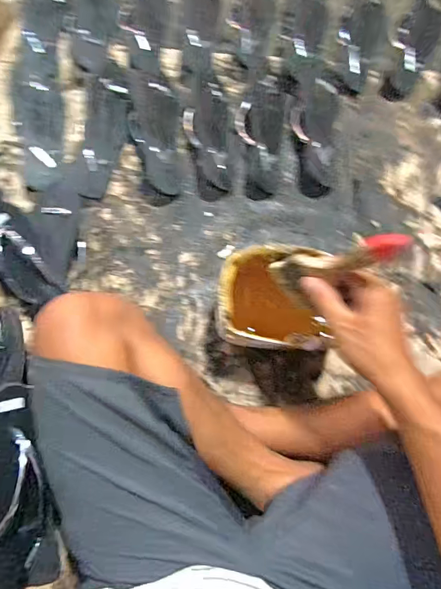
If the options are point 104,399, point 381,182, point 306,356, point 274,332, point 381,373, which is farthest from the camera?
point 381,182

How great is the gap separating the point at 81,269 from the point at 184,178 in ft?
0.782

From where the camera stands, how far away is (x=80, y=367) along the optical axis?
1.355 feet

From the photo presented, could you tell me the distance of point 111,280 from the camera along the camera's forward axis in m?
0.655

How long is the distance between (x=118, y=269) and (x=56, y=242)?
0.110m

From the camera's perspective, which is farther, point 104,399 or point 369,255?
point 104,399

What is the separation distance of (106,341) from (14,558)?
13.45 inches

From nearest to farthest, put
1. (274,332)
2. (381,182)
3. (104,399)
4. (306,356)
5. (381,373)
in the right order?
(381,373), (104,399), (274,332), (306,356), (381,182)

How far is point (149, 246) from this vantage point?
0.673 m

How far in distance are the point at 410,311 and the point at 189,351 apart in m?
0.386

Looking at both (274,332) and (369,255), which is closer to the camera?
(369,255)

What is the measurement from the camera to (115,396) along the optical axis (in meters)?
0.418

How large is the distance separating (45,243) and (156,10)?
52.0 cm

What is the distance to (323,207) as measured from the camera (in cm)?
69.0

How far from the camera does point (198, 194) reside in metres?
0.680

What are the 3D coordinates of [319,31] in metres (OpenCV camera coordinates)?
(0.196, -0.523, 0.773)

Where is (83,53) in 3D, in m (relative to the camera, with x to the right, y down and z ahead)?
(-0.252, -0.443, 0.717)

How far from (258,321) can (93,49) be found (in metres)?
0.604

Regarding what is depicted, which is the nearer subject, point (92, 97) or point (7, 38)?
point (92, 97)

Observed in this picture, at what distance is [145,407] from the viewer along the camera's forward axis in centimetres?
43.0

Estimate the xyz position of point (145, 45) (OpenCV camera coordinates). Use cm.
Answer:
(-13.9, -46.1, 72.0)

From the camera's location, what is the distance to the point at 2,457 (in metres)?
0.489

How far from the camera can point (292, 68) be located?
2.341 ft
